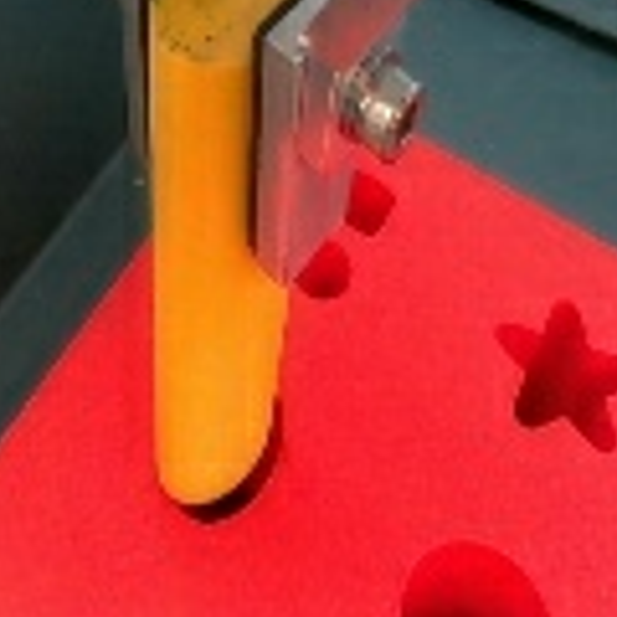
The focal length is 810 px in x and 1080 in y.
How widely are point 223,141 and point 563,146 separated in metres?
0.254

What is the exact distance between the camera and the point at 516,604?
0.203 metres

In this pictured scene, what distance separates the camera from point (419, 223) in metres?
0.250

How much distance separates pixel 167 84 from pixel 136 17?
0.013 metres

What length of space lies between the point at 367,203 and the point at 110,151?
0.374ft

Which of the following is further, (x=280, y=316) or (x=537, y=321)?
(x=537, y=321)

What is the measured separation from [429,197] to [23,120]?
140 mm

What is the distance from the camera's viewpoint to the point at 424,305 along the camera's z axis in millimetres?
235

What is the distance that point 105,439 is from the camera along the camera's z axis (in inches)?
7.93

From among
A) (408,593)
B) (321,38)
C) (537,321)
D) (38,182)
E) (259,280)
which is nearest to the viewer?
(321,38)

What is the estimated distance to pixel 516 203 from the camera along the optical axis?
259mm

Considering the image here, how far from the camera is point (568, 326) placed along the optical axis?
0.243m

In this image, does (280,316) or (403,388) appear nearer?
(280,316)

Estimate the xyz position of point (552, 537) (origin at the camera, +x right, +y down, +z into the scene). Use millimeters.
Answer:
(59, 42, 204)

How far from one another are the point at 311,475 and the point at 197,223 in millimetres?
80

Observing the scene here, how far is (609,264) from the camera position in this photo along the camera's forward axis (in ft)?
0.822

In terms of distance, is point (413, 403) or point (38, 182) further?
point (38, 182)

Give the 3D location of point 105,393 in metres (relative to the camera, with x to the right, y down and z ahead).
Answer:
(-0.054, 0.017, 0.208)

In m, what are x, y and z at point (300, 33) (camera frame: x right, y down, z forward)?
(-0.001, -0.029, 0.117)

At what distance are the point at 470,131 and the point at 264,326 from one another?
209 mm

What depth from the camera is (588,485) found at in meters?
0.213

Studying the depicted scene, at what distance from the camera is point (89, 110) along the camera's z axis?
0.303 meters

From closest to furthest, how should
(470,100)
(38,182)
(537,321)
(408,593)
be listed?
1. (408,593)
2. (537,321)
3. (38,182)
4. (470,100)
